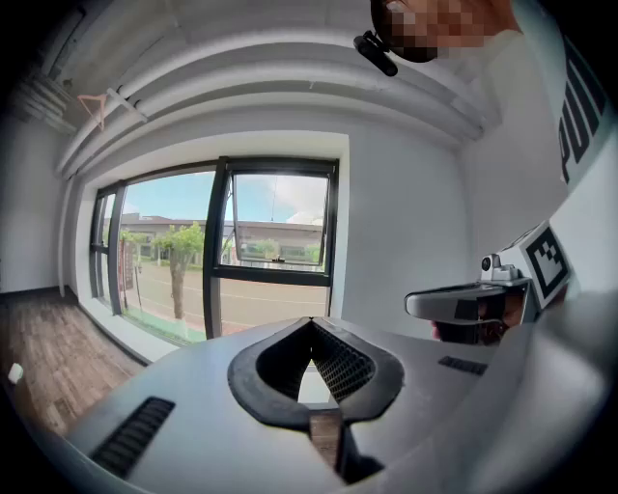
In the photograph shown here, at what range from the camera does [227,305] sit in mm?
1063

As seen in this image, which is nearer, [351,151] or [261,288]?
[351,151]

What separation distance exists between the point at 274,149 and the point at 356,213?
0.750 metres

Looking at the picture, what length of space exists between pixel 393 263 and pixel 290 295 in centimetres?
75.2

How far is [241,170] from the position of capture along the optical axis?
989 mm

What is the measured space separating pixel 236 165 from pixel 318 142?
25.11 inches

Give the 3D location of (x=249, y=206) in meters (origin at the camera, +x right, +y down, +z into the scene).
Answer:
(-0.514, -0.347, 1.166)

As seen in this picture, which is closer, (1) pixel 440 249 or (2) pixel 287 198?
(1) pixel 440 249

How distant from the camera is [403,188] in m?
0.724

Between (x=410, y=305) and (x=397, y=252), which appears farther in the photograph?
(x=397, y=252)

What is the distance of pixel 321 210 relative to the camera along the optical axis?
1191 mm

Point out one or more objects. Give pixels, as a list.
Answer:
- window [274,246]

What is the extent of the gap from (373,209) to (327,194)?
492 millimetres

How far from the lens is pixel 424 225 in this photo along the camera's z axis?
724 mm

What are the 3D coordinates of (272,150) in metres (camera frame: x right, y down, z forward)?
(-0.266, -0.702, 0.917)

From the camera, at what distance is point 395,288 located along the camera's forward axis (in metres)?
0.707

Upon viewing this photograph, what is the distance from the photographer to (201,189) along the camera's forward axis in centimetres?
103.6

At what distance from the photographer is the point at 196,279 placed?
3.441ft
